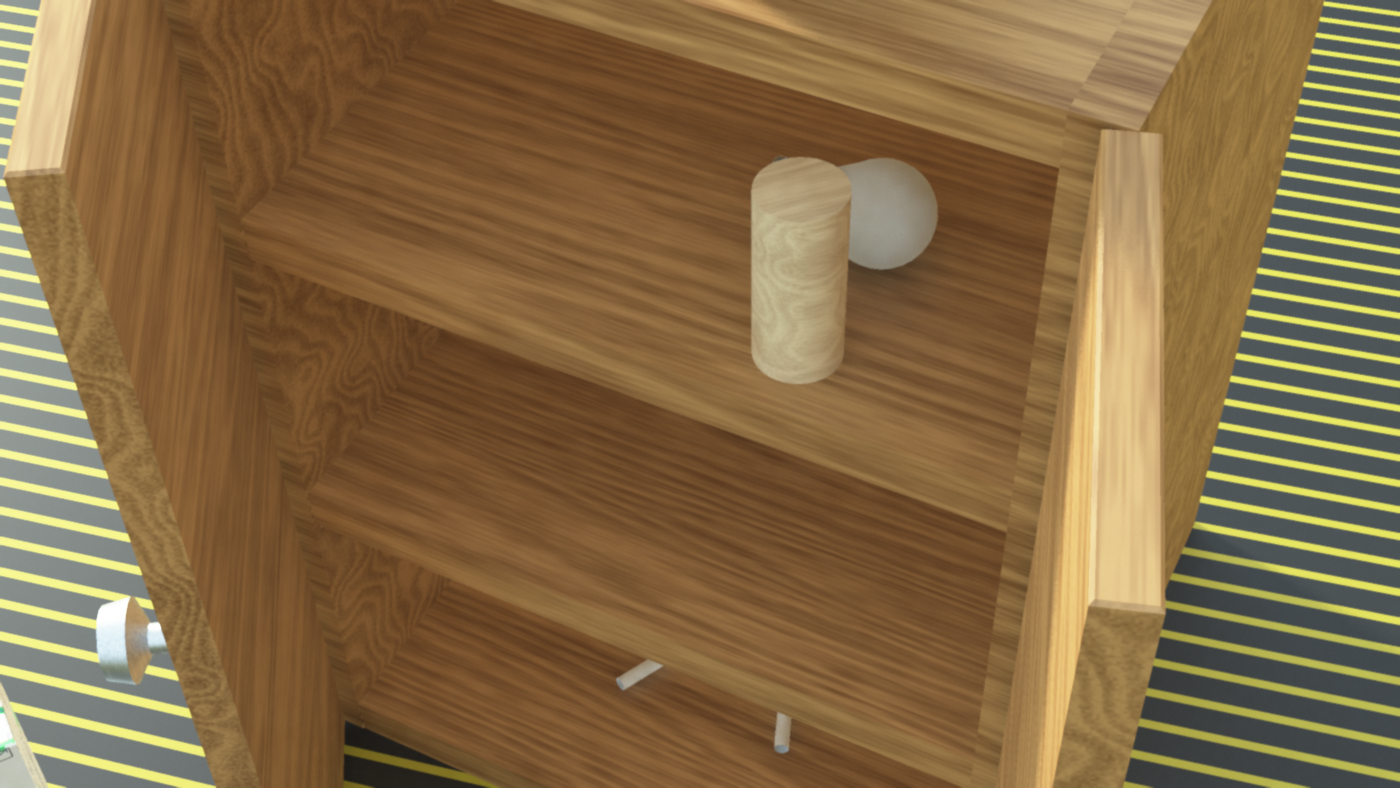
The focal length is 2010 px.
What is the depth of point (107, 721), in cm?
86.8
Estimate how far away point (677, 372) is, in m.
0.60
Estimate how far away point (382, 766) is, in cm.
85.0
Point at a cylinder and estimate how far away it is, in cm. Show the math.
Position in the image: (799, 268)
Endpoints: (800, 383), (802, 157)
Span in the image = sqrt((802 - 800)^2 + (383 - 157)^2) = 226 px
Real span ≈ 6.9 cm
Depth = focal length * real span / span in the image = 2010 * 6.9 / 226 = 61.4 cm
